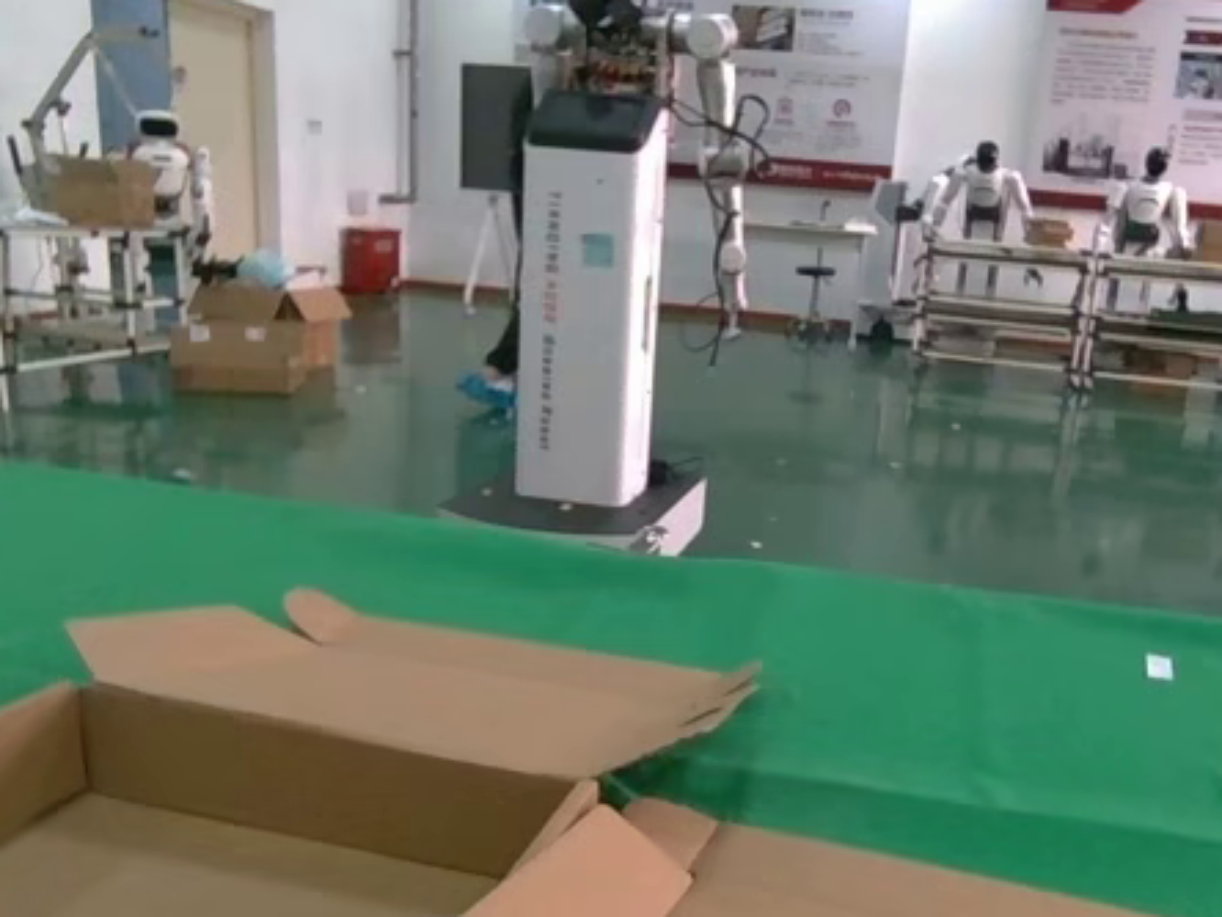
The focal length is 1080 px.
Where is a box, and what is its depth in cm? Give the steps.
Pixel: (251, 342)
Edge pixels: (174, 337), (337, 337)
Span in the image = 337 - 174 = 163 px
True span ≈ 77.7 cm
Depth = focal length * true span / span in the image = 1080 * 77.7 / 163 = 514.8 cm
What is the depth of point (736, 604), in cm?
75.7
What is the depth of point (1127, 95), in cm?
635.7
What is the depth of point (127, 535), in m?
0.794
